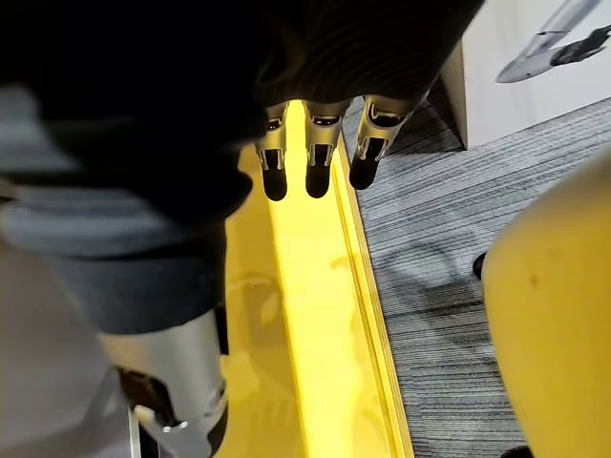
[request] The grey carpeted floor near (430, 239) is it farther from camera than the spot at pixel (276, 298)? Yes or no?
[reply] yes
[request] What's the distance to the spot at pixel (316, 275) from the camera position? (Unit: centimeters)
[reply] 42.1 cm
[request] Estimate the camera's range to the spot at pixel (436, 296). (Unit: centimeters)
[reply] 51.7 cm
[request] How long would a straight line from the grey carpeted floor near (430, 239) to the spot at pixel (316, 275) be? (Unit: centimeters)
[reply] 24.9 cm
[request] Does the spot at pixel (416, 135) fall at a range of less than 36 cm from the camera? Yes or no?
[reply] no
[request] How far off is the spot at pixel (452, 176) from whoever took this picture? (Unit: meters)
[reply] 0.515 m
